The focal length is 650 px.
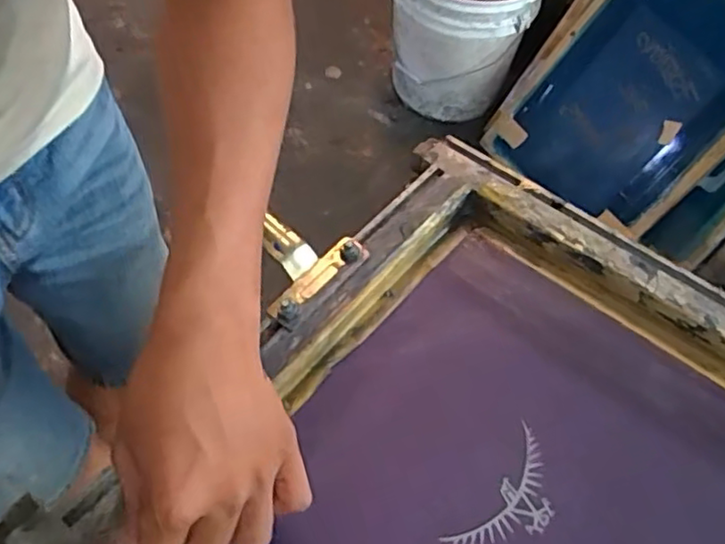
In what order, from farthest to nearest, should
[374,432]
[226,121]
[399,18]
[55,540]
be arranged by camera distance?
[399,18], [374,432], [55,540], [226,121]

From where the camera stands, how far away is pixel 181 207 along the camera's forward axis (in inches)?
14.04

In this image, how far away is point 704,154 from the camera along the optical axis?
1183 millimetres

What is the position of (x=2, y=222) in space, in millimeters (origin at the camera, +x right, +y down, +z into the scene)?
(-260, -38, 506)

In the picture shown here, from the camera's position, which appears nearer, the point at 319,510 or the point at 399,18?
the point at 319,510

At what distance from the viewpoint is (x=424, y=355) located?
1.573 ft

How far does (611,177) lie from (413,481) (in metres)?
1.039

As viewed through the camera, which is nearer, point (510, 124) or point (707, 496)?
point (707, 496)

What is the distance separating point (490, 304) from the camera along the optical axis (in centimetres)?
49.5

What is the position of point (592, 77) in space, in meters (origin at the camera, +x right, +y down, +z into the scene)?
(0.479, -0.404, 1.286)

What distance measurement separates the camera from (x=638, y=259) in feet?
1.556

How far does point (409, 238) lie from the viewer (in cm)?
49.2

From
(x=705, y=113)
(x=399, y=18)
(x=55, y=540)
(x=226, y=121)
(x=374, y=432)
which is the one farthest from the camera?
(x=399, y=18)

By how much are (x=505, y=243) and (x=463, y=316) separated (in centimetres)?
7.3

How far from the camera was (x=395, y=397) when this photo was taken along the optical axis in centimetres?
45.9

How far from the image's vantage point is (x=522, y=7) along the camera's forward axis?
123.8 centimetres

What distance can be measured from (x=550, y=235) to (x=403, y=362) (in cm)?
15.0

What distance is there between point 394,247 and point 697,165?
961mm

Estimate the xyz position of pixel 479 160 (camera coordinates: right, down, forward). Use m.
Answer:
(0.100, -0.094, 0.537)

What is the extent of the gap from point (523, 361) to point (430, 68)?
102.7cm

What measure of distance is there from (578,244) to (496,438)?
160 mm

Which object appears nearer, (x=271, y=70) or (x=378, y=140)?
(x=271, y=70)

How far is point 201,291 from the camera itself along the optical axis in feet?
1.105
